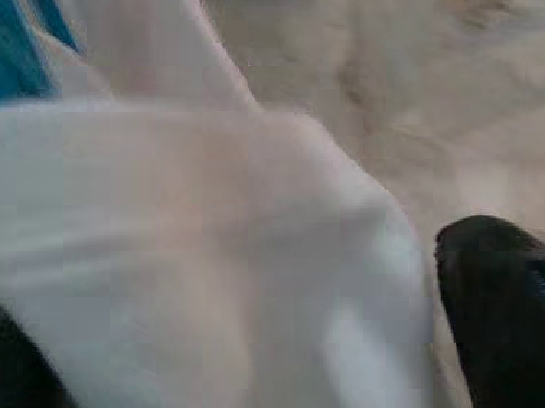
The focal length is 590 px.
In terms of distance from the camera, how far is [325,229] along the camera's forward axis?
88mm

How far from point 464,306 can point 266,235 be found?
2.9 centimetres

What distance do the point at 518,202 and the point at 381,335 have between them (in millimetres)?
887

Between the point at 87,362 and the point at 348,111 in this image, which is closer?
the point at 87,362

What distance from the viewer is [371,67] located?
0.940 m

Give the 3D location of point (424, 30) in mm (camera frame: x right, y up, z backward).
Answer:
(248, 281, -974)

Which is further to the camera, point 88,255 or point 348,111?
point 348,111

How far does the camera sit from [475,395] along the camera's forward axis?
3.09 inches

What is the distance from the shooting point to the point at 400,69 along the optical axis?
0.945 m

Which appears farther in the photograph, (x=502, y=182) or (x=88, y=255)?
(x=502, y=182)

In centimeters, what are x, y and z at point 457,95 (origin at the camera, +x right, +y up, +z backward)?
(29.2, 17.0, -94.3)

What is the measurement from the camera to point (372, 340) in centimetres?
8.7

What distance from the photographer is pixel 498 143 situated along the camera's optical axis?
926mm

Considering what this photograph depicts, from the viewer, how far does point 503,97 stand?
0.953 m

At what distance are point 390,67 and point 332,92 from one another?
108 mm

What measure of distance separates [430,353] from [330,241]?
0.022 meters

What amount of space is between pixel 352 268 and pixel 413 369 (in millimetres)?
17

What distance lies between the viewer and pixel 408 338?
0.289ft

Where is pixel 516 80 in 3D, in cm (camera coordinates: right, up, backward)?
(39.4, 19.9, -96.5)

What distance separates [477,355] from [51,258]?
5.6 centimetres

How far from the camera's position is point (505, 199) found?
35.37 inches
